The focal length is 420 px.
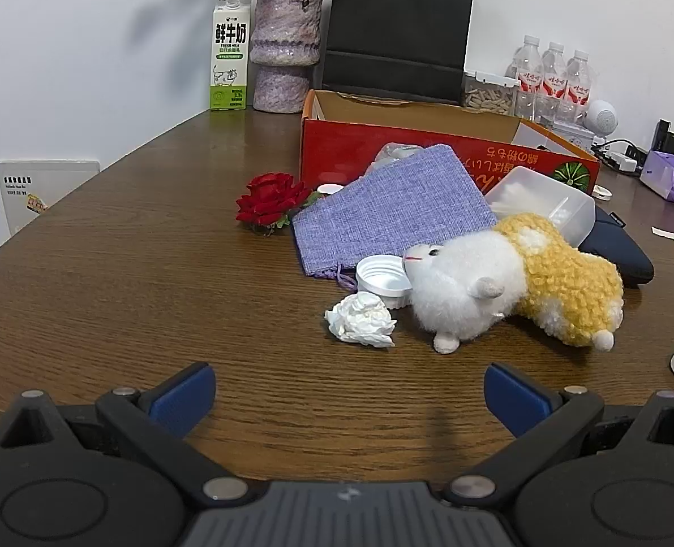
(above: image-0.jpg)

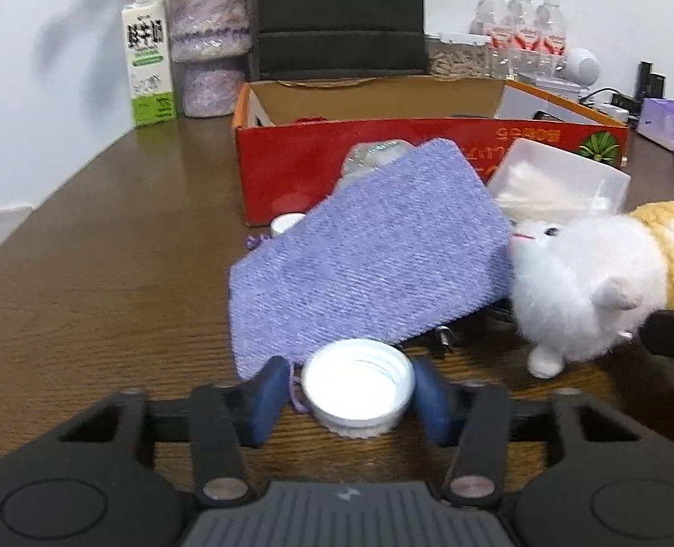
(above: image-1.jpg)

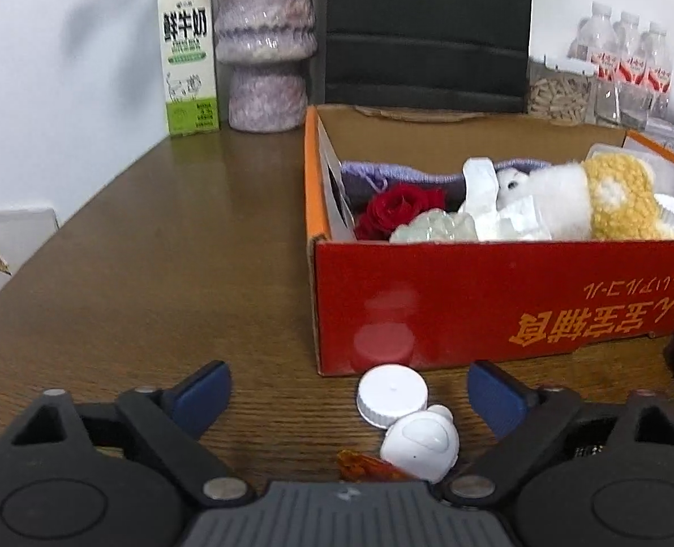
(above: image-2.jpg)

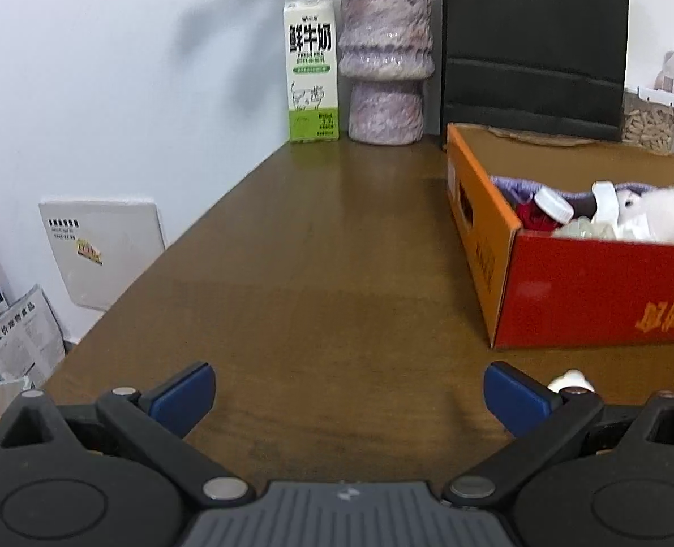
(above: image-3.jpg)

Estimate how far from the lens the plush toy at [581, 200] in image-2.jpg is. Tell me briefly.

22 centimetres or so.

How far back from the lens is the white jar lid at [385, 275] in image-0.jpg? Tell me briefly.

Close to 26 centimetres.

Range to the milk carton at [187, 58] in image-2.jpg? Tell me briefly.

I'd say 48 centimetres.

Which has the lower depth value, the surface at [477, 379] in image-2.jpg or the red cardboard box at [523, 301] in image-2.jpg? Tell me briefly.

The surface at [477, 379] in image-2.jpg is the nearer one.

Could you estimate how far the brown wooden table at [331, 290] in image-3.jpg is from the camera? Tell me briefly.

27 centimetres.

